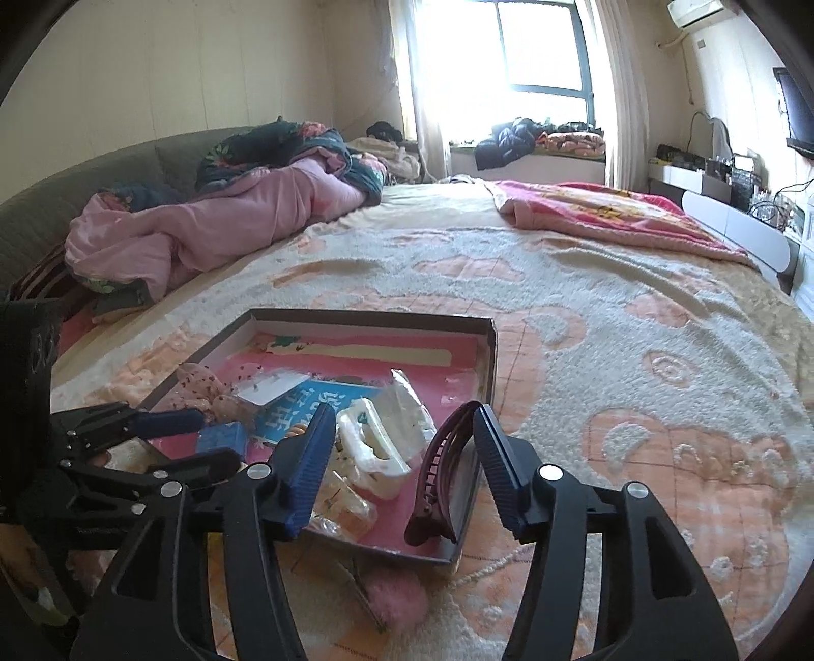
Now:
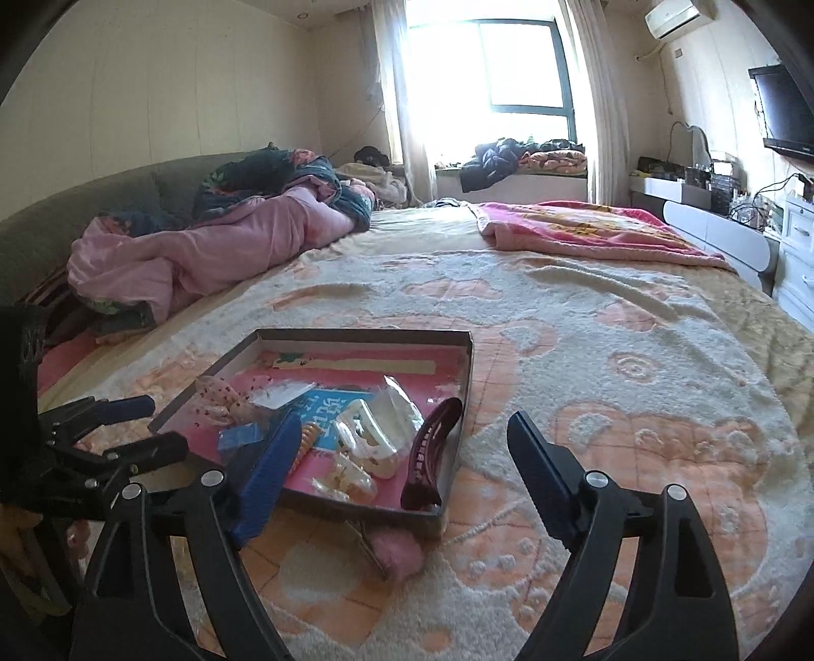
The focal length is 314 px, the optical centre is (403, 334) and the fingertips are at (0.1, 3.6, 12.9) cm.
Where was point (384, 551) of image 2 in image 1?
[381, 601]
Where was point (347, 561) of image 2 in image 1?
[337, 597]
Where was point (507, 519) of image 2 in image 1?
[530, 555]
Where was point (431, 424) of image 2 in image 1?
[447, 433]
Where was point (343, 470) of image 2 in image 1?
[336, 492]
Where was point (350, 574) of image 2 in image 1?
[341, 614]
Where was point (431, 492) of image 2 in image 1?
[442, 520]
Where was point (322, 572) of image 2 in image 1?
[308, 610]
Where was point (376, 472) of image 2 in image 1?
[375, 490]
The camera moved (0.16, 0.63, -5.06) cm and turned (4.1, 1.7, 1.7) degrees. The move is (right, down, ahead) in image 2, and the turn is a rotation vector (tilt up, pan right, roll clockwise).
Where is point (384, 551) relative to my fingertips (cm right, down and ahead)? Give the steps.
Match in image 1: (381, 601)
Lens distortion: too large to triangulate
Depth ≈ 14.4 cm
Right of the camera ≈ -1.1 cm
Down from the camera ≈ 12.1 cm
Offset = (right, down, depth) - fingertips = (-1.1, 12.1, 14.4) - (0.1, 3.6, 12.9) = (-1.2, 8.5, 1.5) cm
If I closed now, would that point be between the fingertips? no
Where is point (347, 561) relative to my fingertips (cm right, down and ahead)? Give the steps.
Match in image 1: (337, 597)
Lens distortion: too large to triangulate
Depth ≈ 15.9 cm
Right of the camera ≈ -3.6 cm
Down from the camera ≈ 14.6 cm
Offset = (right, down, depth) - fingertips = (-3.6, 14.6, 15.9) - (0.1, 3.6, 12.9) = (-3.7, 11.0, 3.0) cm
If I closed now, would that point be between the fingertips? no
